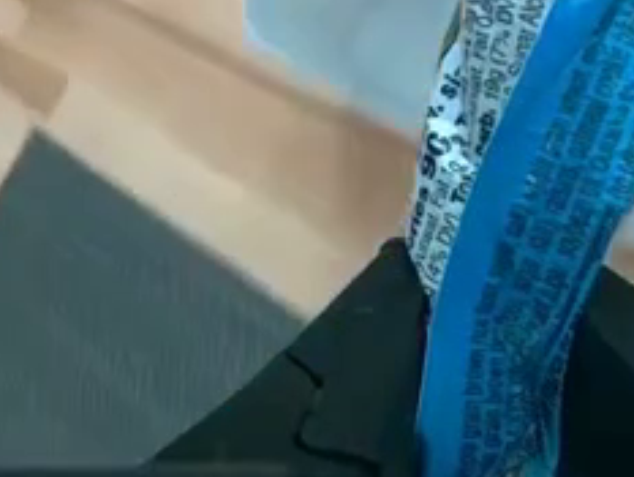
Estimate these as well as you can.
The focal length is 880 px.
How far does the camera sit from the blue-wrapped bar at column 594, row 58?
2.9 in
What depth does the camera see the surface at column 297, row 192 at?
15.8 in
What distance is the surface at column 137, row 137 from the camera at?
17.5 in
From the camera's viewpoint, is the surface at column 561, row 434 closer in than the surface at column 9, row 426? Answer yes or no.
Yes
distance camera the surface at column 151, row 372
16.3 in
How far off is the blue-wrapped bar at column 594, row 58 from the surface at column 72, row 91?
16.8 in
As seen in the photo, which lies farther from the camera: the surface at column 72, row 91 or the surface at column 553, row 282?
The surface at column 72, row 91
